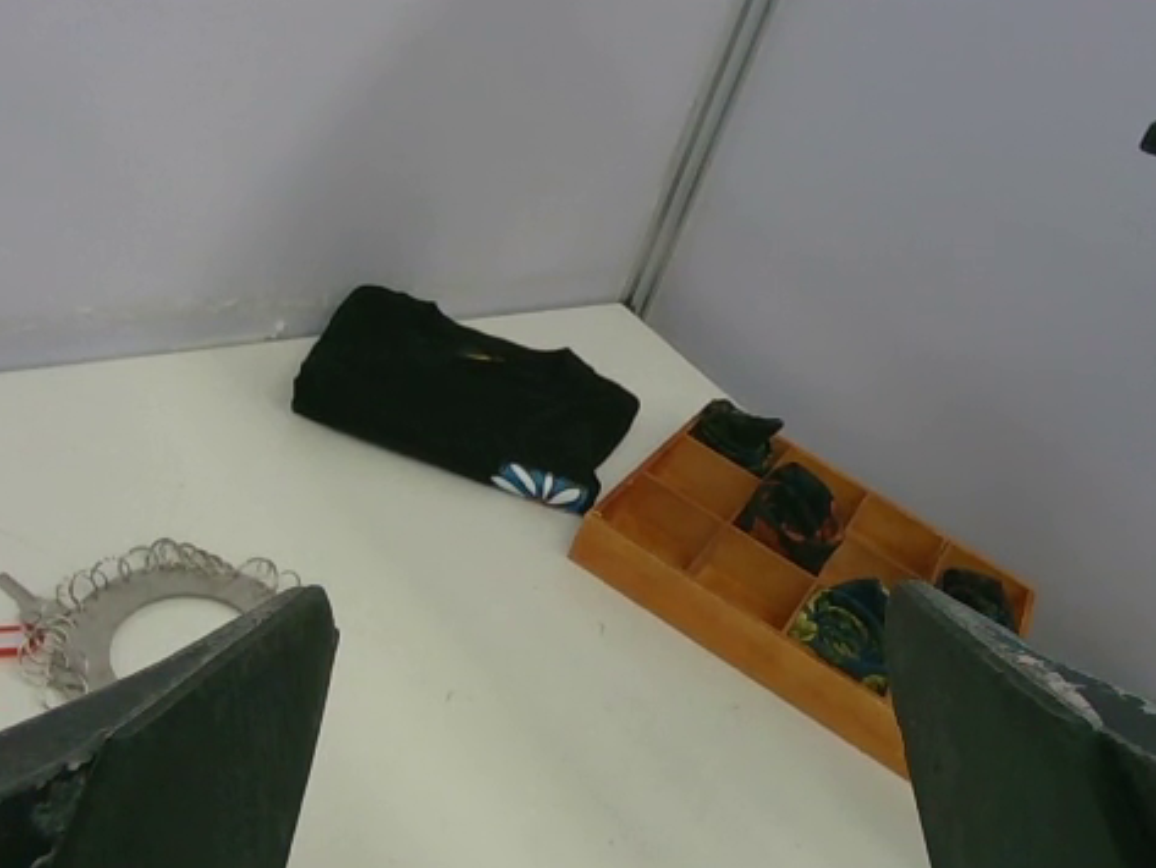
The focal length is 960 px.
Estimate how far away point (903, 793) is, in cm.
68.1
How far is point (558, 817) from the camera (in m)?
0.569
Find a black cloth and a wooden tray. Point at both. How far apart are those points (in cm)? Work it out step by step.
Black cloth: pixel (524, 421), depth ≈ 81.7 cm
Wooden tray: pixel (661, 519), depth ≈ 80.0 cm
Difference across the image ≈ 14.2 cm
Depth difference = 81.7 − 80.0 = 1.7 cm
Distance = √(difference across the image² + depth difference²) = √(14.2² + 1.7²) = 14.3 cm
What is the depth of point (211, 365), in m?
0.780
